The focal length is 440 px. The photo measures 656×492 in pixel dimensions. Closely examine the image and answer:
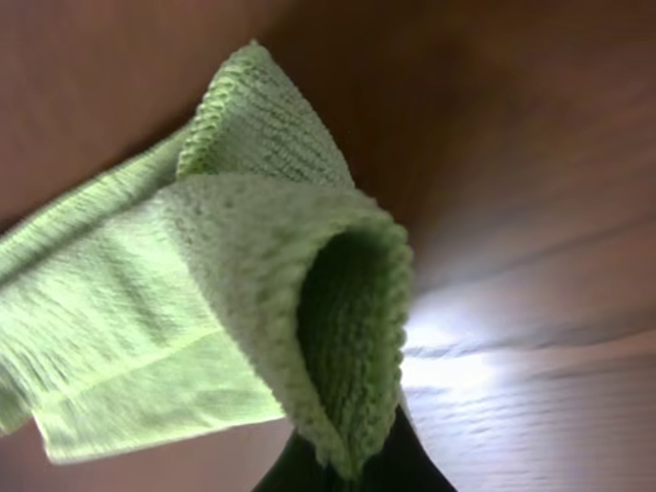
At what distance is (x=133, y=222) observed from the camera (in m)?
0.18

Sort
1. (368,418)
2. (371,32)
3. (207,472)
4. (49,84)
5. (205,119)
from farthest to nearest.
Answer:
(207,472) → (49,84) → (205,119) → (371,32) → (368,418)

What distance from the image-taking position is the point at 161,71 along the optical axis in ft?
0.52

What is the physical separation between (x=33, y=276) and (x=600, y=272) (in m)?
0.23

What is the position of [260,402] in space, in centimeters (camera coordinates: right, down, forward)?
(-3.0, 7.0, 19.8)

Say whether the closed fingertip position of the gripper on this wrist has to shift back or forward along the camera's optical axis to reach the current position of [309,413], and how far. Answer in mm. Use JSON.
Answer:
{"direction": "back", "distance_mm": 22}

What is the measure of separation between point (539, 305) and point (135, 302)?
0.16 m

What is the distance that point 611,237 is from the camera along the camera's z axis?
0.13m

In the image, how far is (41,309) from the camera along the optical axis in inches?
8.33

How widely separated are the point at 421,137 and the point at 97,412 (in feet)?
0.70

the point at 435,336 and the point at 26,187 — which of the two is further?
the point at 26,187

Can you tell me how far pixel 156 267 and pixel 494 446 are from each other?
0.16 meters

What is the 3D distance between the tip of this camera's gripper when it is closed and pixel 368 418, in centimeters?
2.5

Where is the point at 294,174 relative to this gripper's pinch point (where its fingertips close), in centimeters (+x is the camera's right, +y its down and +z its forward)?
(-1.4, -5.8, 5.0)

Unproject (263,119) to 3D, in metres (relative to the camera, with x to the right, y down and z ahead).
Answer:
(-0.021, -0.041, 0.144)

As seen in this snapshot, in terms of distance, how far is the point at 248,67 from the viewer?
0.464 feet

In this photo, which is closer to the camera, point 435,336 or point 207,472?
point 435,336

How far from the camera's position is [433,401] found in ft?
0.59

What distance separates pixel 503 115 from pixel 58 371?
23.4 cm

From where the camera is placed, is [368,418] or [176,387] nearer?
[368,418]

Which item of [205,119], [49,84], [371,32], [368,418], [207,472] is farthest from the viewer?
[207,472]

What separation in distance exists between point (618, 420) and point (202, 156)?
6.95 inches

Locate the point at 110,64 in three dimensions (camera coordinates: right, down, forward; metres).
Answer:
(-0.079, -0.066, 0.163)

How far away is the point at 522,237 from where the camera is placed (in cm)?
14.0

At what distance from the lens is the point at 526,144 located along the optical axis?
12.8 centimetres

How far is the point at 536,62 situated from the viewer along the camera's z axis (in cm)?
11.9

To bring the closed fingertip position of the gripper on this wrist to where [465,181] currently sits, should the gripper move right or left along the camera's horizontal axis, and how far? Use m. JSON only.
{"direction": "right", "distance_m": 0.040}
